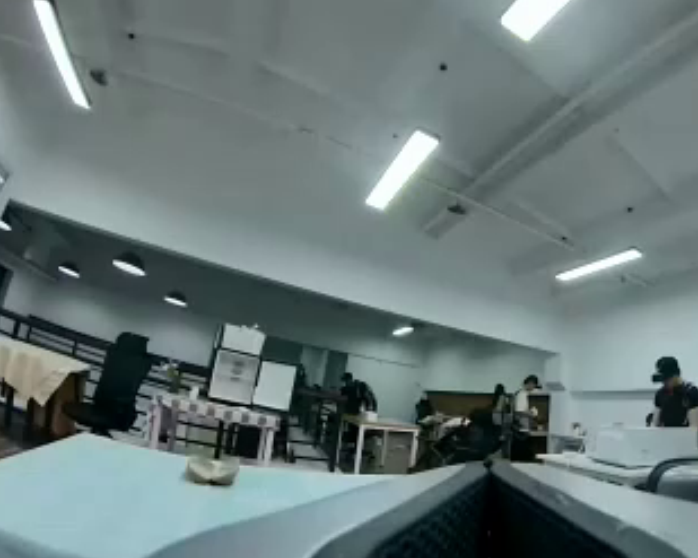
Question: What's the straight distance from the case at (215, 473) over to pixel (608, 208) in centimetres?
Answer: 412

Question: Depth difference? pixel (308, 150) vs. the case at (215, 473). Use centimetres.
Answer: 322

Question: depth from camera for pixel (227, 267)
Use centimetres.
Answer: 412

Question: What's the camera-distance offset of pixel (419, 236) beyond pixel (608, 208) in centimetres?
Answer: 171

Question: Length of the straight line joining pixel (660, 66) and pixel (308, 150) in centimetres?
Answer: 370

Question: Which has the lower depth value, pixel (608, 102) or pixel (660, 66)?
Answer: pixel (660, 66)

